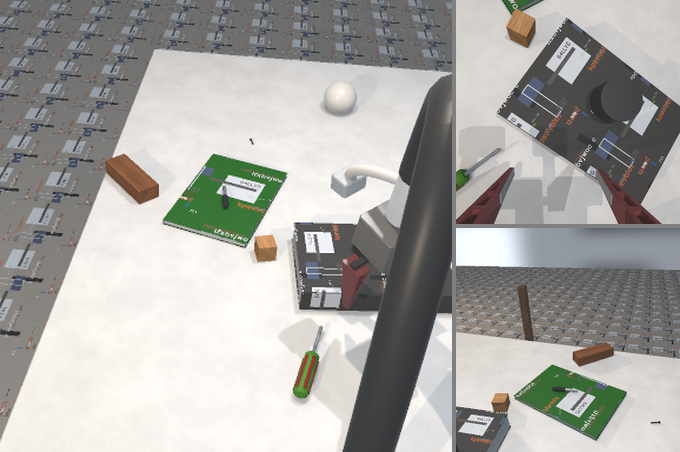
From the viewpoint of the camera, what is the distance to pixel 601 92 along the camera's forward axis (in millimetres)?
150

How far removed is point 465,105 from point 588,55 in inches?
7.32

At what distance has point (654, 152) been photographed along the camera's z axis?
0.651ft

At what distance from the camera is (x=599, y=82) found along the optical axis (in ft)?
0.599

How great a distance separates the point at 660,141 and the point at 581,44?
176mm

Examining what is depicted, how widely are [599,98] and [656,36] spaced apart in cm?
19.7

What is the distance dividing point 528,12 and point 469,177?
10.28 inches

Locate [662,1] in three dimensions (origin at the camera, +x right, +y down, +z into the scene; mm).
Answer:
(169, -201, 257)

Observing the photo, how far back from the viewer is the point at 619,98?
0.154 metres

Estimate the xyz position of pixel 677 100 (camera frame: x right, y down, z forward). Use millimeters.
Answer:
(194, -20, 256)

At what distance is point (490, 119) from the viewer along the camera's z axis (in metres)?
0.179

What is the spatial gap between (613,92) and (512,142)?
5.97 inches

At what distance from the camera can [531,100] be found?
0.525ft

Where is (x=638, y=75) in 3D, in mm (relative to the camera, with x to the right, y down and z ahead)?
(100, -52, 198)

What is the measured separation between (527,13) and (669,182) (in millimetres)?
365

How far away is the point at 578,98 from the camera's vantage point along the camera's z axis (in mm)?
175

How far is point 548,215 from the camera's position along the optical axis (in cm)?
19.3

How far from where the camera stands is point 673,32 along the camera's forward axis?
10.25 inches
